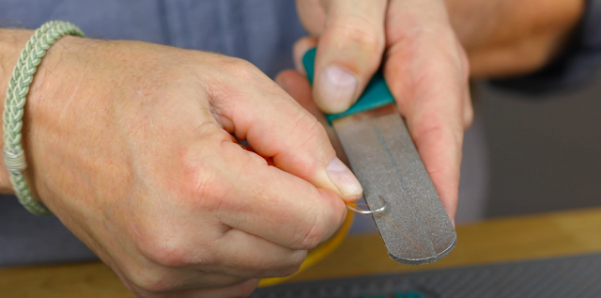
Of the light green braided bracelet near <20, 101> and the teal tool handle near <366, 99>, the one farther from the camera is the teal tool handle.
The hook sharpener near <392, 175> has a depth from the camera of 286 mm.
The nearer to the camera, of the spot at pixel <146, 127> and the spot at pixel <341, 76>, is the spot at pixel <146, 127>.
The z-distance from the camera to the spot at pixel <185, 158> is 251 mm.
